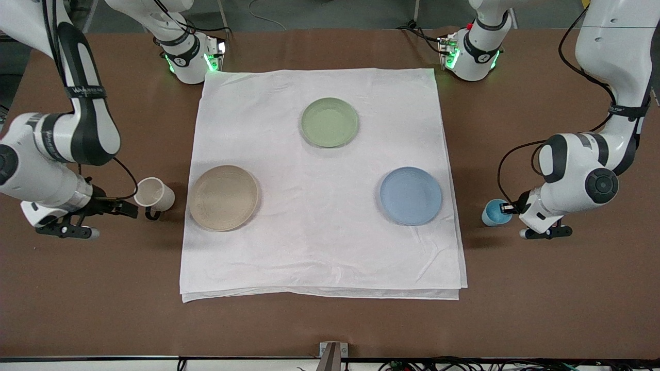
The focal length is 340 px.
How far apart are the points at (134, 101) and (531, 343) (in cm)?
153.6
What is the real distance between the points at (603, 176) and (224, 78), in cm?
118.4
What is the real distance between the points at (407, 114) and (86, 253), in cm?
115.9
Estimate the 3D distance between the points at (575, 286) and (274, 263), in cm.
90.3
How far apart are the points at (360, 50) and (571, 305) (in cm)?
111.0
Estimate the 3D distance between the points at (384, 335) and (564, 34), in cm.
134.8
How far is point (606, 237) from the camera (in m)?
1.058
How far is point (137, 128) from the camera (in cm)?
123.1
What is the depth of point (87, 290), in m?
1.035
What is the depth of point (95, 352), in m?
0.970
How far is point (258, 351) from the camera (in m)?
0.966
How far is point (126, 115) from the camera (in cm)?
125.6
